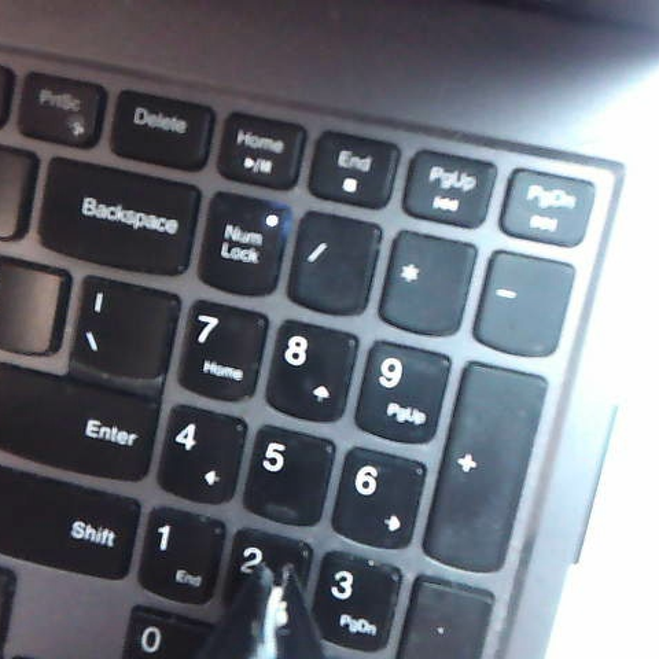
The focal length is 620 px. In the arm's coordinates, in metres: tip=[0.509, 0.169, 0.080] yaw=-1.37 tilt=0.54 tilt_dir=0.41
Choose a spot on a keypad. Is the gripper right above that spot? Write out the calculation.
Keypad: pixel (293, 412)
Going straight down, the gripper lands at: (285, 541)
Error right in the picture ~ 0.000 m
Error up in the picture ~ 0.022 m
Picture right, in the arm's axes = (cos(yaw), sin(yaw)) = (cos(-1.37), sin(-1.37)) = (0.199, -0.980)
Picture up, in the arm's axes = (-sin(yaw), cos(yaw)) = (0.980, 0.199)
Move = error right * picture right + error up * picture up = 0.000 * (0.199, -0.980) + 0.022 * (0.980, 0.199) = (0.022, 0.004) m
Goal = tip + move = (0.509, 0.169) + (0.022, 0.004) = (0.531, 0.173) m
Length of the move = sqrt(0.022**2 + 0.004**2) = 0.022 m
Lined up (within 0.02 m)? 0.022 >= 0.02, so no
